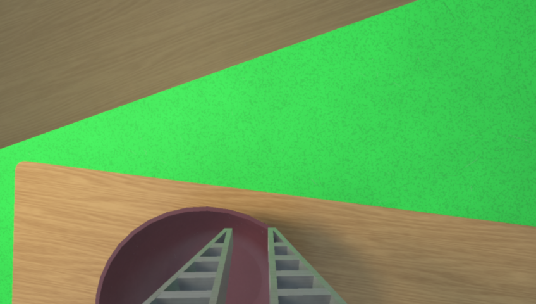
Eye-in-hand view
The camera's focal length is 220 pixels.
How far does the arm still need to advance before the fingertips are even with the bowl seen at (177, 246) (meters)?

Still 0.070 meters.

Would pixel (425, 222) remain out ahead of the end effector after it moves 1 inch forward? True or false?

True

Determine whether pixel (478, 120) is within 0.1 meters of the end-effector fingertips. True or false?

False

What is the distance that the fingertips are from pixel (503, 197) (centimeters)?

Pixel (503, 197) is 23.6 centimeters away.

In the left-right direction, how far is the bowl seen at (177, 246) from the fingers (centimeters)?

Roughly 7.4 centimeters left for the bowl seen at (177, 246).

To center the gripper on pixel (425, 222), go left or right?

Going by the photo, right.

